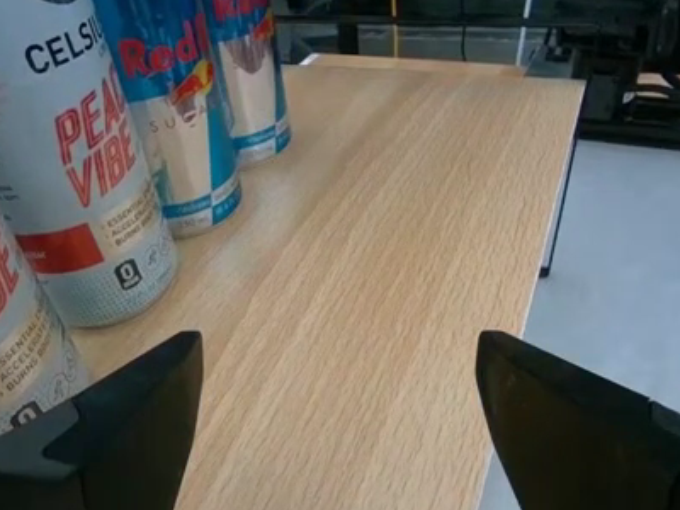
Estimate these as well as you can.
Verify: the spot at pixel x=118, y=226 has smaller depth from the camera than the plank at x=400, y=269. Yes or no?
Yes.

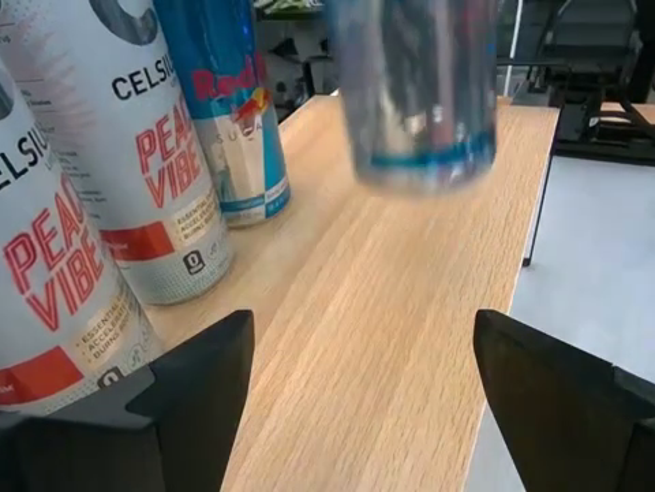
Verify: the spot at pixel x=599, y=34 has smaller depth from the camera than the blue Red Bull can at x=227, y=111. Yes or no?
No.

